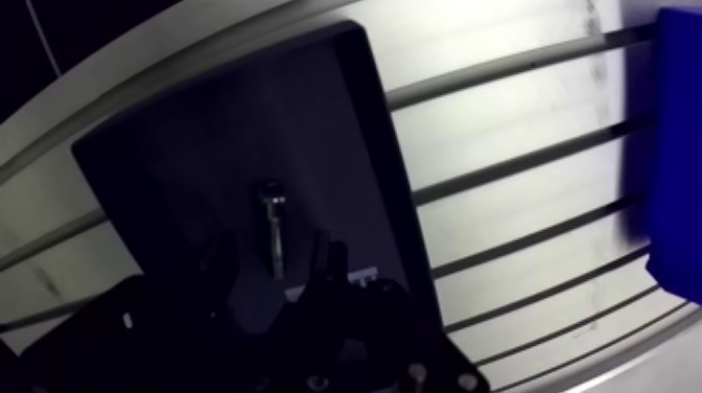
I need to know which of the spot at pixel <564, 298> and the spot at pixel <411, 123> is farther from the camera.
The spot at pixel <564, 298>

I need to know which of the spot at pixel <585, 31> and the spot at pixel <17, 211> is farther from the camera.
The spot at pixel <17, 211>

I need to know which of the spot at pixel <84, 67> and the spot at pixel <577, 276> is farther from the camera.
The spot at pixel <577, 276>

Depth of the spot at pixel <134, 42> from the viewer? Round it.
0.15 m

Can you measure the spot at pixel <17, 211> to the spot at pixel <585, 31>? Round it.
0.32 m

